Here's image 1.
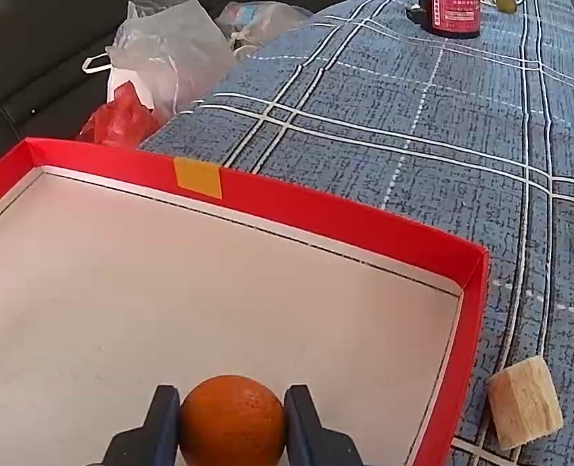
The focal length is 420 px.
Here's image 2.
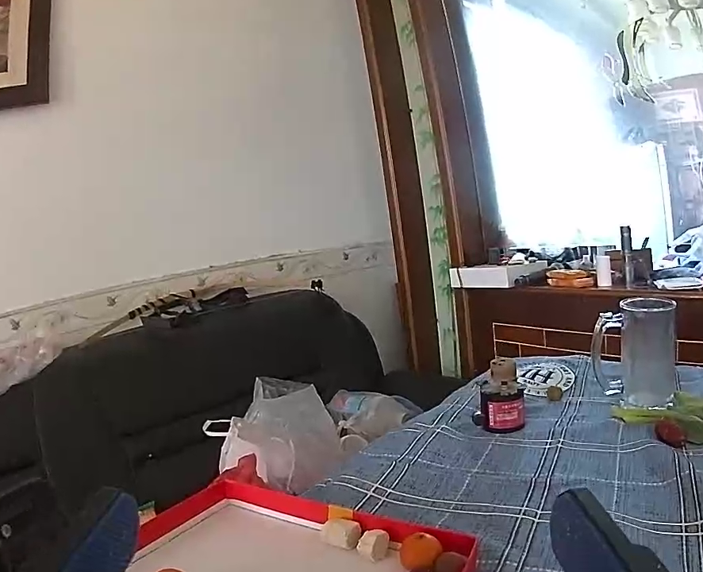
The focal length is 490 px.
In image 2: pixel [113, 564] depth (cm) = 7.9
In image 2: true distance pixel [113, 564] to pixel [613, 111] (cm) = 148.4
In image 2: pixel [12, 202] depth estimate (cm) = 110.4
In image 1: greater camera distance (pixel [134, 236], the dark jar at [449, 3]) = dark jar at [449, 3]
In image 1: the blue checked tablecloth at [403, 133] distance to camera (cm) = 23.1
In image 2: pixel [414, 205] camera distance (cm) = 173.4
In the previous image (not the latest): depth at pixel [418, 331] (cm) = 14.5
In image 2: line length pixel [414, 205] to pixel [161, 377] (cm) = 105.1
